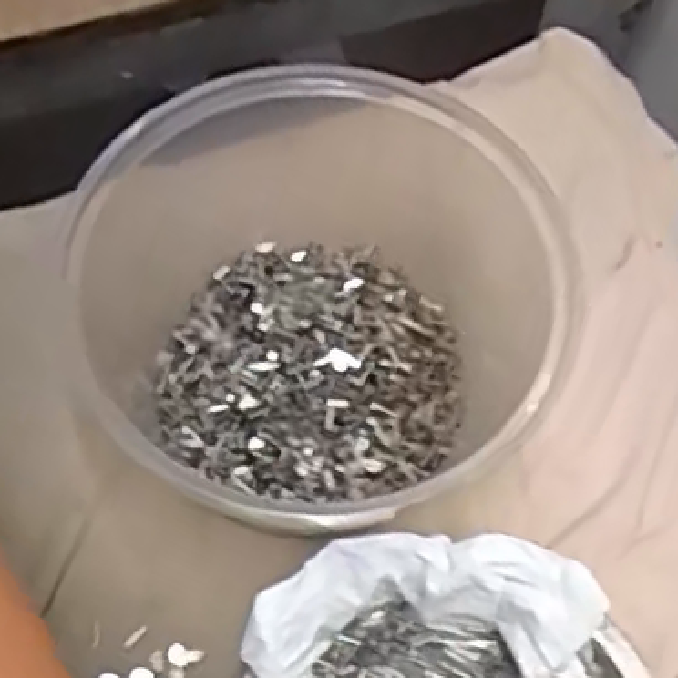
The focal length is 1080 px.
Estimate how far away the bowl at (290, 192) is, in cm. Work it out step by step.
Edges: (61, 300), (581, 300)
True span ≈ 16.2 cm
Apparent span = 581 - 61 = 520 px
Depth = focal length × true span / apparent span = 1080 × 16.2 / 520 = 33.6 cm
